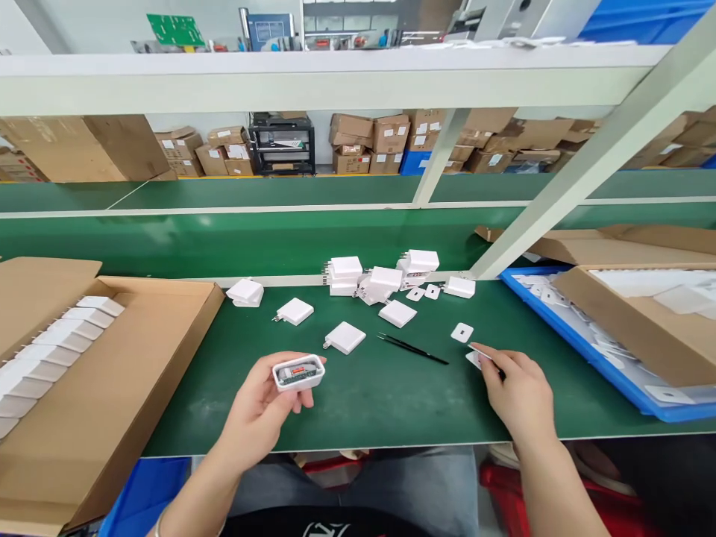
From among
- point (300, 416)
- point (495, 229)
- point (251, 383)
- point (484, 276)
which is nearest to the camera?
point (251, 383)

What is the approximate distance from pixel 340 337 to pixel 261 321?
6.42 inches

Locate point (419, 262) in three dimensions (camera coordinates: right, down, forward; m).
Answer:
(0.113, -0.015, 0.483)

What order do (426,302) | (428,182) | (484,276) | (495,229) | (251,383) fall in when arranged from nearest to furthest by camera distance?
(251,383), (426,302), (484,276), (495,229), (428,182)

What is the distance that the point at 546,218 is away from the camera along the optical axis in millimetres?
453

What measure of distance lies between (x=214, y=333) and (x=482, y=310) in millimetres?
542

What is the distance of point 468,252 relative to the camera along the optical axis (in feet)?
2.662

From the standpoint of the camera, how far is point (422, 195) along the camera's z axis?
85.7 centimetres

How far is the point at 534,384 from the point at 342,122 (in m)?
3.065

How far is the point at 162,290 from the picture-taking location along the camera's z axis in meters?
0.417

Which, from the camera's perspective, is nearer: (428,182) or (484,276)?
(484,276)

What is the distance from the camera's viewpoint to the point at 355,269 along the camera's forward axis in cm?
44.2

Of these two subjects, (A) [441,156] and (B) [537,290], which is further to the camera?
(A) [441,156]

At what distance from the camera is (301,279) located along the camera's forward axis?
0.526 meters

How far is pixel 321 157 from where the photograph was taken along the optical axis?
3.104 metres

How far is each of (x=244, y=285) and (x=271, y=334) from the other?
0.136 metres

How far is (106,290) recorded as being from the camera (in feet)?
1.348

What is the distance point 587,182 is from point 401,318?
381 millimetres

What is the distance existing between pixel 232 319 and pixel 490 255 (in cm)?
57.0

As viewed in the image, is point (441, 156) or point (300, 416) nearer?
point (300, 416)

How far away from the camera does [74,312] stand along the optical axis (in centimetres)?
34.5

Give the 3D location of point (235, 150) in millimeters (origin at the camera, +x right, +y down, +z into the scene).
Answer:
(-1429, -1835, 2580)

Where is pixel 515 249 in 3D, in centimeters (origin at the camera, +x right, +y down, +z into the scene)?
(29.6, -4.8, 51.5)
